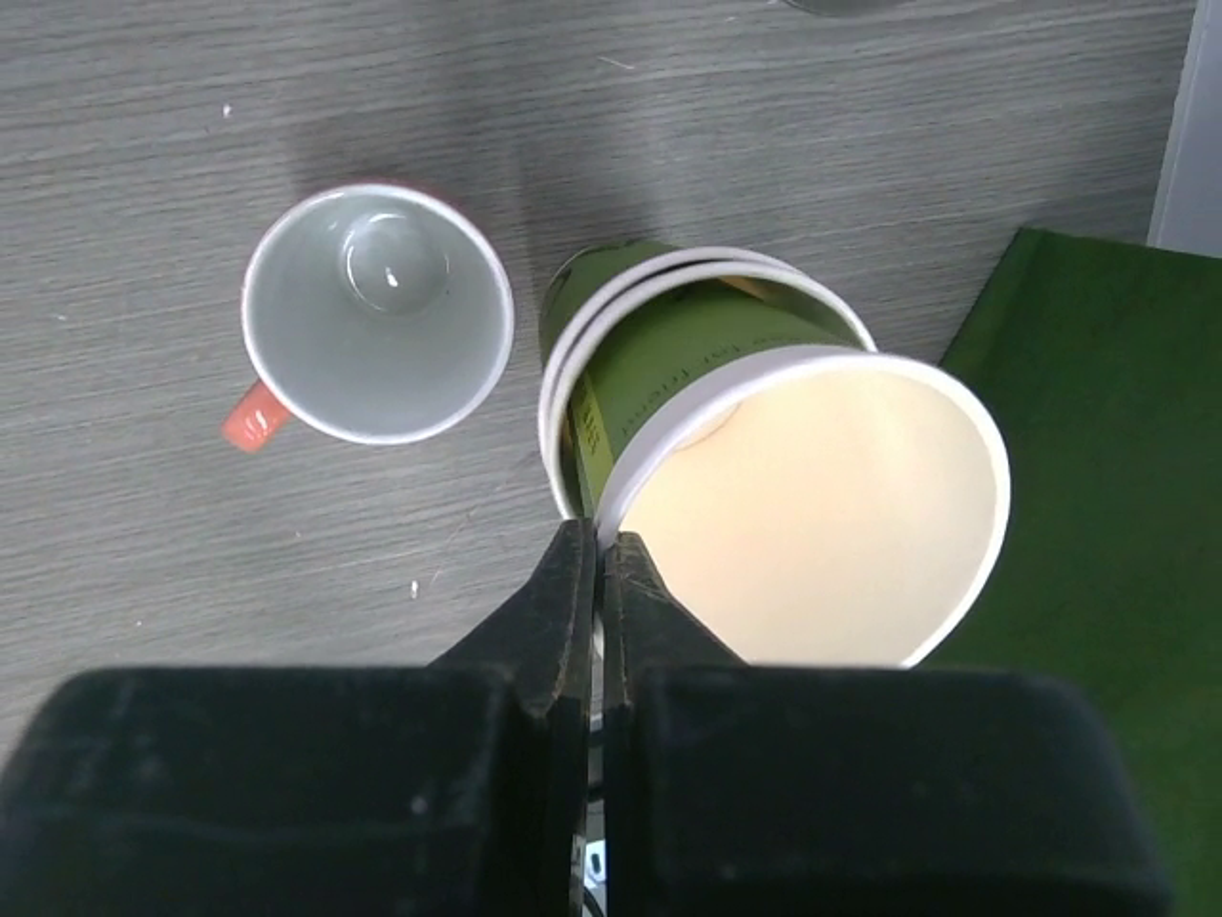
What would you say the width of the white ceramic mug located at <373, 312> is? 67 millimeters.
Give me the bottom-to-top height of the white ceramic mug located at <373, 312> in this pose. 88 millimeters.
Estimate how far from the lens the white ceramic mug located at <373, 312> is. 269 millimeters.
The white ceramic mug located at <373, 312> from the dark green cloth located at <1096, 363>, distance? 257 millimeters.
